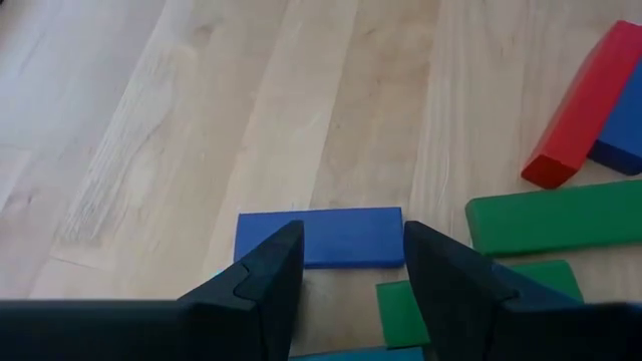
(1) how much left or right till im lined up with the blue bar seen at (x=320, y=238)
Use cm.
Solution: Best guess: 1.2 cm left.
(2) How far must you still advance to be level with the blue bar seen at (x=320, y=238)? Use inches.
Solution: The blue bar seen at (x=320, y=238) is 1.1 in ahead.
